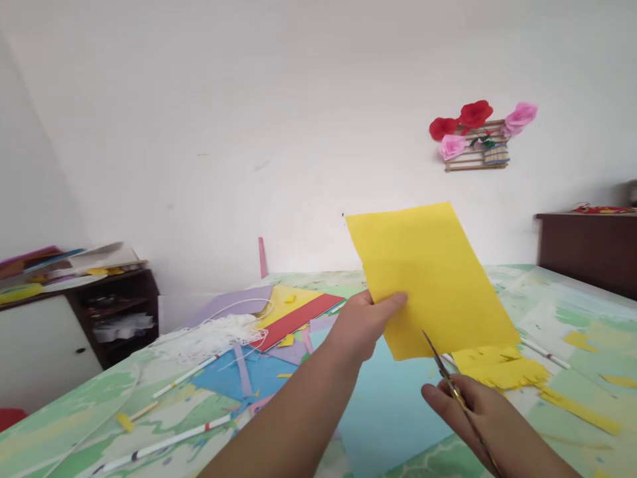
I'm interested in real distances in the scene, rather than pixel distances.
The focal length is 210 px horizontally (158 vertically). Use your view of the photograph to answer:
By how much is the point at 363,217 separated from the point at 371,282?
0.102 m

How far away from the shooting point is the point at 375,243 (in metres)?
0.239

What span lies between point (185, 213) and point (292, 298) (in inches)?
36.87

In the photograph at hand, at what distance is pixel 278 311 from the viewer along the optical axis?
2.120ft

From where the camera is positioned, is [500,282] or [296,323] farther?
[500,282]

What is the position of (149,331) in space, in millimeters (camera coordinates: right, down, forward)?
(-1066, 796, 1541)

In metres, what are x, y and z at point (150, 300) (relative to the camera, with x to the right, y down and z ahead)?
(-1.079, 0.542, 1.571)

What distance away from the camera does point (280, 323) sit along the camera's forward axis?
0.573 m

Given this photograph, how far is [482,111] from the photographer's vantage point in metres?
0.627

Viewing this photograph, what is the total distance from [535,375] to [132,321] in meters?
2.063

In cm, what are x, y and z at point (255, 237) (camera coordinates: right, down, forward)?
(-31.3, -1.0, 113.7)

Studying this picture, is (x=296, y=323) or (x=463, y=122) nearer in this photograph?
(x=296, y=323)

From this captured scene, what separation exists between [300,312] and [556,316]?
0.650m

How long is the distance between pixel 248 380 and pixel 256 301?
0.353 metres

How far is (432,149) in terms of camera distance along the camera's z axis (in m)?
0.875

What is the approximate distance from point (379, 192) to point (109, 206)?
5.317ft

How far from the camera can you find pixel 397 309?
217mm

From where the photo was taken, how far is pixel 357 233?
0.803 ft

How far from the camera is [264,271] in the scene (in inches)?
45.23

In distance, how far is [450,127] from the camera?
27.63 inches
